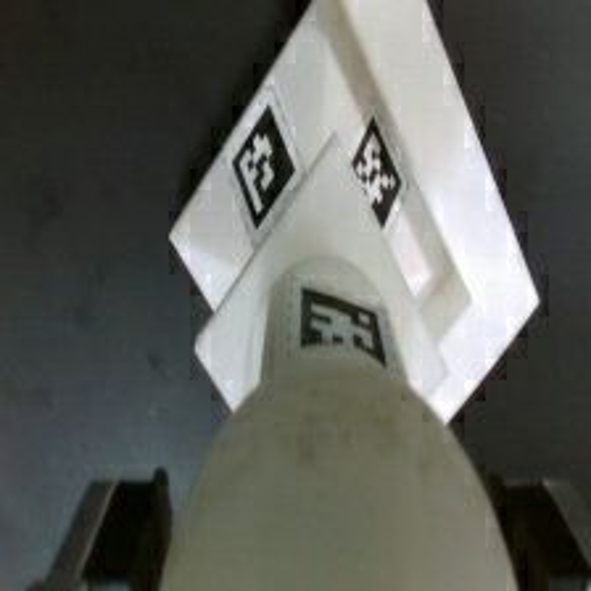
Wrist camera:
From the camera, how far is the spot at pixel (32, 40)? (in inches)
6.4 inches
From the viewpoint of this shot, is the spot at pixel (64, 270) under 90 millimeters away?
Nope
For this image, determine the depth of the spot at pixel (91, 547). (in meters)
0.080 meters
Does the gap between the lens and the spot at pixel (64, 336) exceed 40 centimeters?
Nope
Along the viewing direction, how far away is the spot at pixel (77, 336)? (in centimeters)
19.2 centimeters
